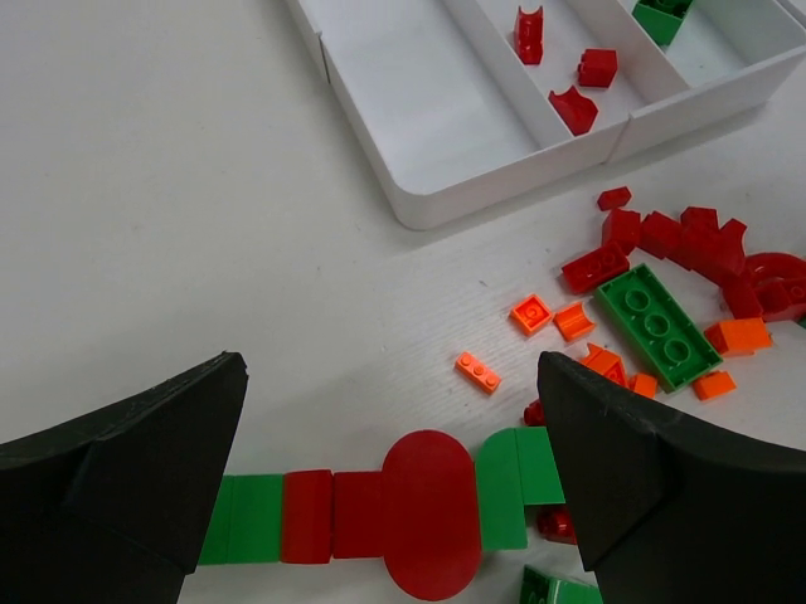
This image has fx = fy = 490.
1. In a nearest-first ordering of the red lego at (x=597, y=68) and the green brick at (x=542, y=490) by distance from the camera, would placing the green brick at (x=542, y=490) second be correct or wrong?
Wrong
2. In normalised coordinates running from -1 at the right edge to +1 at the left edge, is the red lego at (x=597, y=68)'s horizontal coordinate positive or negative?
Negative
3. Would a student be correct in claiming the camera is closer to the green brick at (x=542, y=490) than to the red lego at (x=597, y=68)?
Yes
